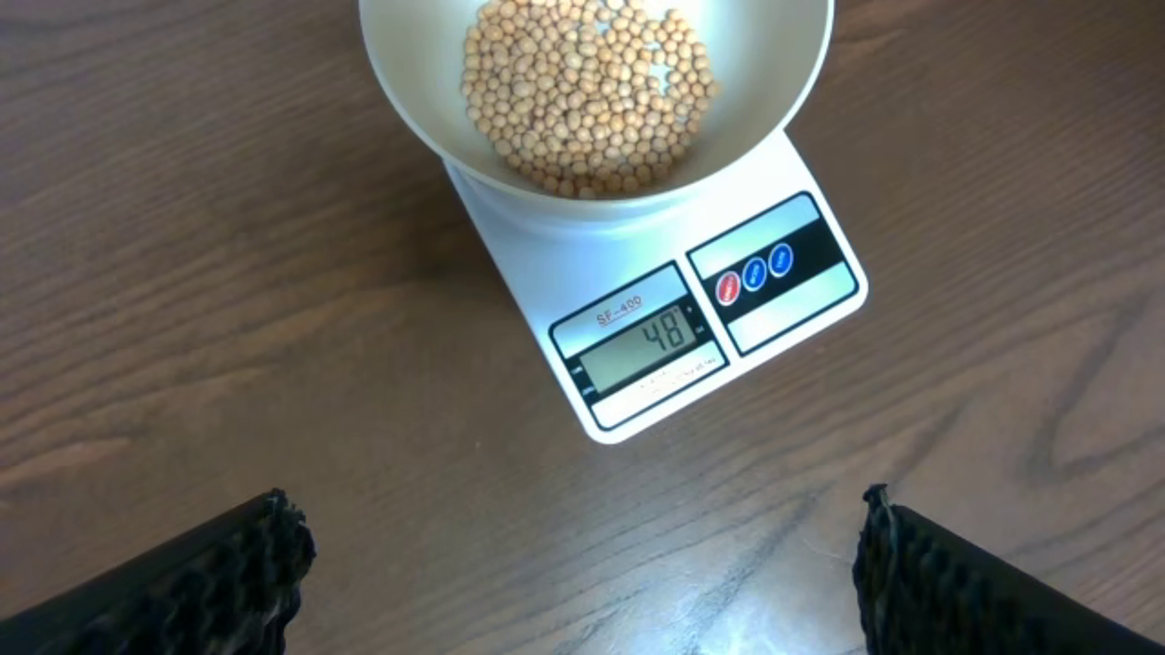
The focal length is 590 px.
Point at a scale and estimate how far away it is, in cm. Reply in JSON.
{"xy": [709, 312], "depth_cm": 27.5}
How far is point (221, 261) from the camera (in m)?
0.296
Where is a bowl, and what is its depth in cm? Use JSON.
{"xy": [410, 91], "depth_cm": 21.7}
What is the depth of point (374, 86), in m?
0.310
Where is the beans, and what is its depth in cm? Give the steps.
Position in the image: (583, 91)
Opposite edges: (465, 99), (712, 99)
Span in the image = 712 - 465 = 247 px
Real span ~ 11.0 cm
Distance from the camera = focal length * real span / span in the image = 590 * 11.0 / 247 = 26.3 cm
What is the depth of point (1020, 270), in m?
0.294
